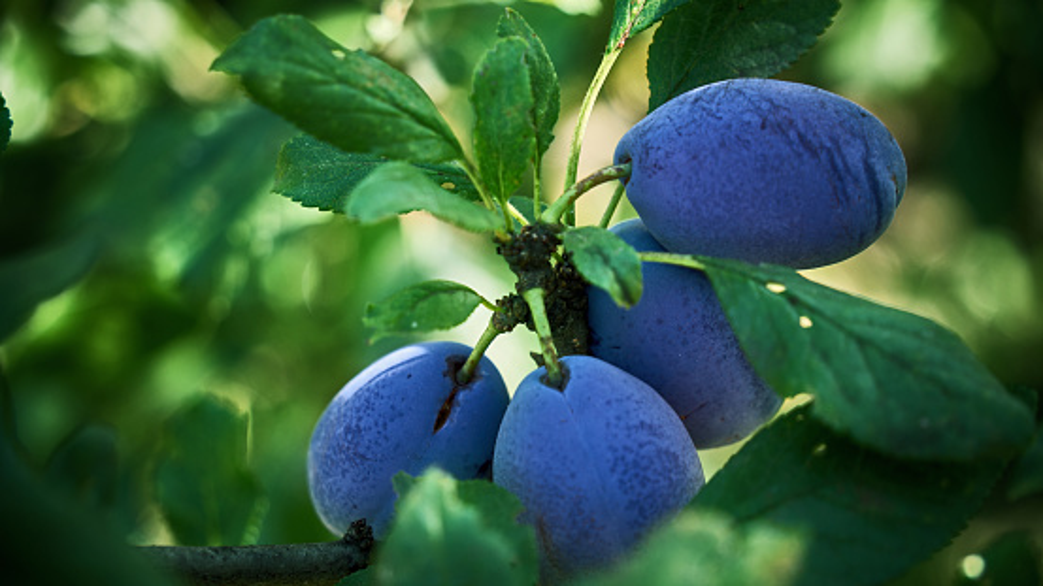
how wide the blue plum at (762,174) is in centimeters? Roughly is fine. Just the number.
3
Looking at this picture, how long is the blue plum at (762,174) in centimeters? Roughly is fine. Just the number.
5
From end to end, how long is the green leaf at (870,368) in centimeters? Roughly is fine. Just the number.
5
